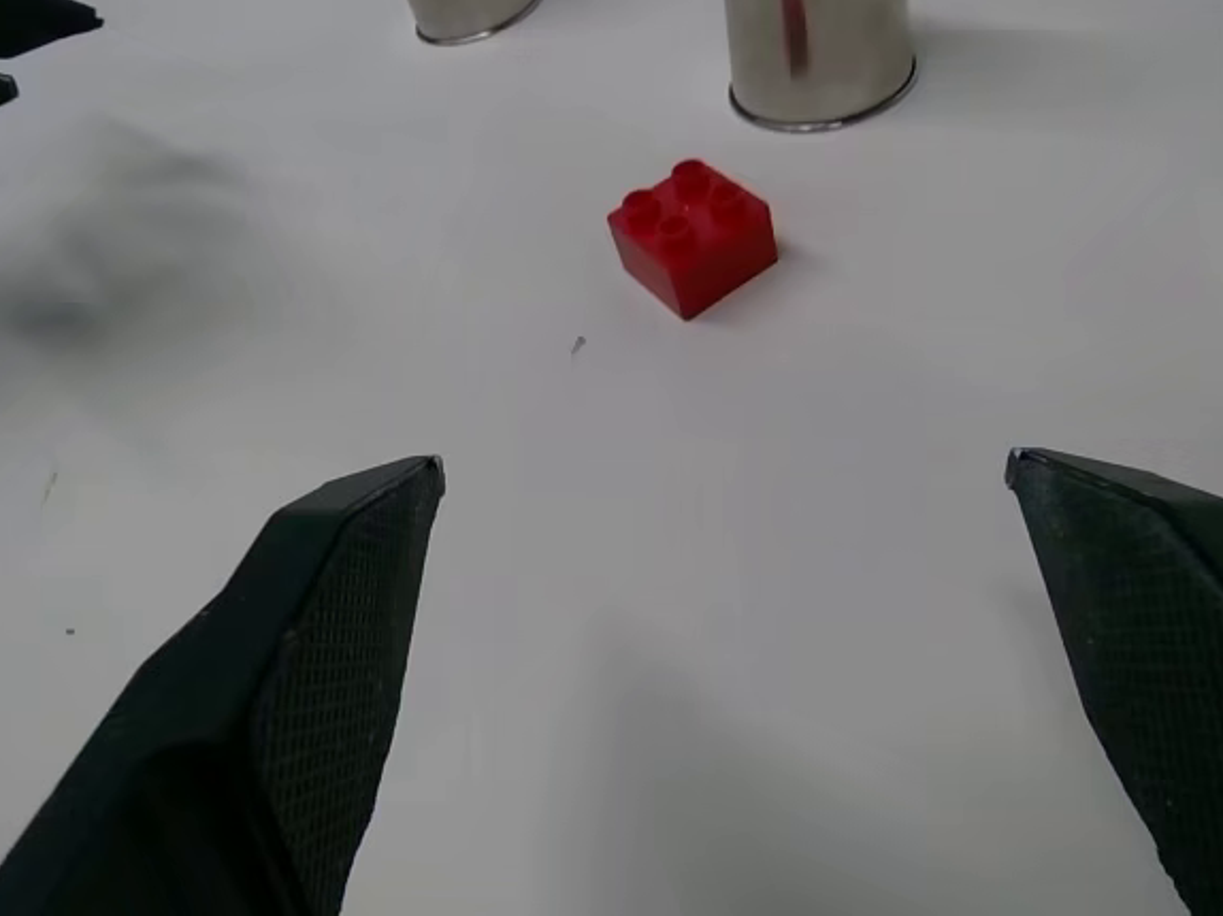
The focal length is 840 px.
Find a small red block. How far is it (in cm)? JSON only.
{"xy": [693, 235], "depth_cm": 20.6}
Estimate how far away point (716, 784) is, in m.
0.125
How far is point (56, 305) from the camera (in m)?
0.293
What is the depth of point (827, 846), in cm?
11.3
